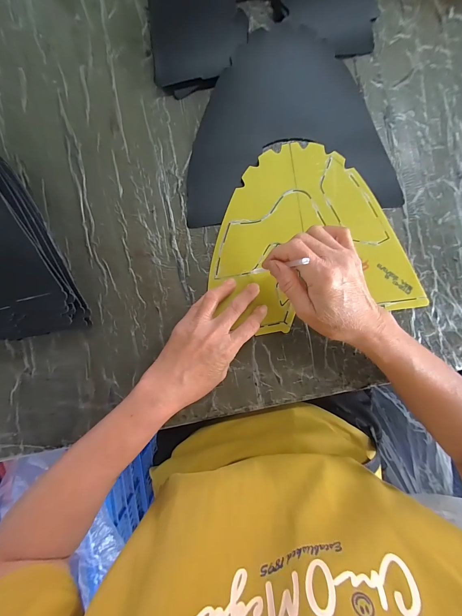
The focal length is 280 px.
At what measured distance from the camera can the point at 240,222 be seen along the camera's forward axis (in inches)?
13.08

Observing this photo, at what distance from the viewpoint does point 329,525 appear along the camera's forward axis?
0.691 feet

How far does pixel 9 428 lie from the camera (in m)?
0.334

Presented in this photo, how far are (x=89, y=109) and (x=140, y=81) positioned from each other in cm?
7.0

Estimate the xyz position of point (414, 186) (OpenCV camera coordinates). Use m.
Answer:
(0.224, -0.149, 0.336)

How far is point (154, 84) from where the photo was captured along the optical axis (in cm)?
33.1

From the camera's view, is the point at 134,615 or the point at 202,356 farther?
the point at 202,356

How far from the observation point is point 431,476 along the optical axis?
53.8 cm

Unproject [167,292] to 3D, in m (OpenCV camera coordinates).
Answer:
(-0.078, -0.019, 0.339)

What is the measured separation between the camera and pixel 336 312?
24.3cm

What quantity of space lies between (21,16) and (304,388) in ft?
1.826

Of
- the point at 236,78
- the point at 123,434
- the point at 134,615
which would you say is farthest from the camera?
the point at 236,78

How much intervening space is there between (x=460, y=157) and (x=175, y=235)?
0.359 m

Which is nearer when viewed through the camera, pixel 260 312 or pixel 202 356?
pixel 202 356

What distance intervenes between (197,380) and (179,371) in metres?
0.021

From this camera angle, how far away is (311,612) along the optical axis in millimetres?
157

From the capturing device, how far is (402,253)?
0.330m

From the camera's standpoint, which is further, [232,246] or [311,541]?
[232,246]

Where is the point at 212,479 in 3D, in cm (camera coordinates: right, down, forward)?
(-1.8, 16.8, 26.9)

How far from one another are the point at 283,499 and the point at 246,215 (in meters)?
0.295

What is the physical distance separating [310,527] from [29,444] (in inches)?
12.96

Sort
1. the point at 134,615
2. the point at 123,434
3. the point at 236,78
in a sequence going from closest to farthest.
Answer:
1. the point at 134,615
2. the point at 123,434
3. the point at 236,78

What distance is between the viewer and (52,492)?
0.254 meters
